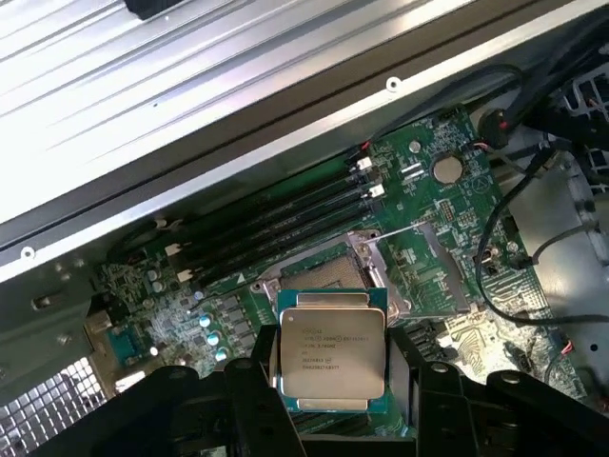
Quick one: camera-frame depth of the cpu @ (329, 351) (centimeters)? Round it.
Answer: roughly 14 centimeters
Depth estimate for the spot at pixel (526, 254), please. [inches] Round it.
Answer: roughly 11 inches
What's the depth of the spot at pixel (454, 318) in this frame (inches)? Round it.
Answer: roughly 11 inches
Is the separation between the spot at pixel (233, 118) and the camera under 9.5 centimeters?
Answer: nope
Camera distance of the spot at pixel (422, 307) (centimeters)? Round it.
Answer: roughly 28 centimeters
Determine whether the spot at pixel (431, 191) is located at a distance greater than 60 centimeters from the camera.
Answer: nope
